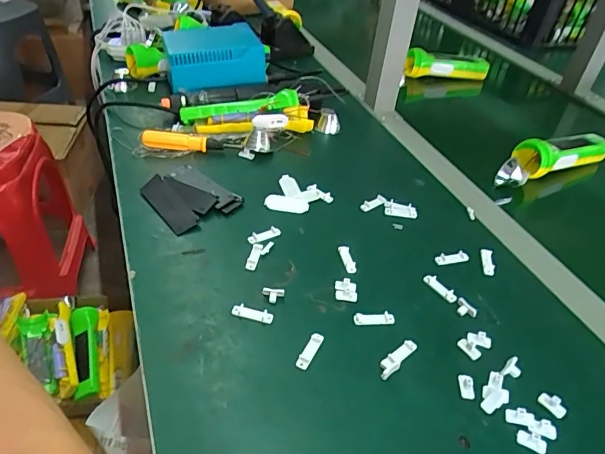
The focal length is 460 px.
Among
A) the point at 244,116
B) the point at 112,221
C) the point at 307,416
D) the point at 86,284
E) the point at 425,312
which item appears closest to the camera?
the point at 307,416

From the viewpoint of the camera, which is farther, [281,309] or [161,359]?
[281,309]

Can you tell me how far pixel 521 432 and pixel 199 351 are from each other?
0.26m

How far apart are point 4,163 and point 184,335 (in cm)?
94.4

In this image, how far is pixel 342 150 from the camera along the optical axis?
0.67m

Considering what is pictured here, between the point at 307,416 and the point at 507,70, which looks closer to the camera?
the point at 307,416

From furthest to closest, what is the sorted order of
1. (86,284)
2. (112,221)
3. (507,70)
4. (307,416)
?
1. (112,221)
2. (86,284)
3. (507,70)
4. (307,416)

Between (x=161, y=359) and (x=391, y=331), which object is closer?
(x=161, y=359)

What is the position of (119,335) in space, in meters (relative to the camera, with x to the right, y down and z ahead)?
(-0.342, 0.202, 0.866)

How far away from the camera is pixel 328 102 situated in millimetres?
718

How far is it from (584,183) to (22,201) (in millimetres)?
1247

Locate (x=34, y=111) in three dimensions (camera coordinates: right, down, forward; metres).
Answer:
(-0.963, -0.416, 1.660)

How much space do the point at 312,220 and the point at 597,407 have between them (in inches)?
12.56

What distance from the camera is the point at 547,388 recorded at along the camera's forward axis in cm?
38.5

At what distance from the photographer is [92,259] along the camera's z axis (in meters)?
1.60

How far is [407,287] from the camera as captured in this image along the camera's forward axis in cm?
46.5

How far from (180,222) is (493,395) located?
1.126ft

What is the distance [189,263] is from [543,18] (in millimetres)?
1156

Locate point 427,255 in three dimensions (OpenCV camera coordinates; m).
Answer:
(0.137, 0.031, 0.504)

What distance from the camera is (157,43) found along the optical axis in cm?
78.4

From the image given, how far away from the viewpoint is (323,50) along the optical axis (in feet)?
3.31

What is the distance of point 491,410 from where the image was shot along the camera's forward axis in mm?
365

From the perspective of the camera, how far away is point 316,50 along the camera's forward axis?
101.6cm
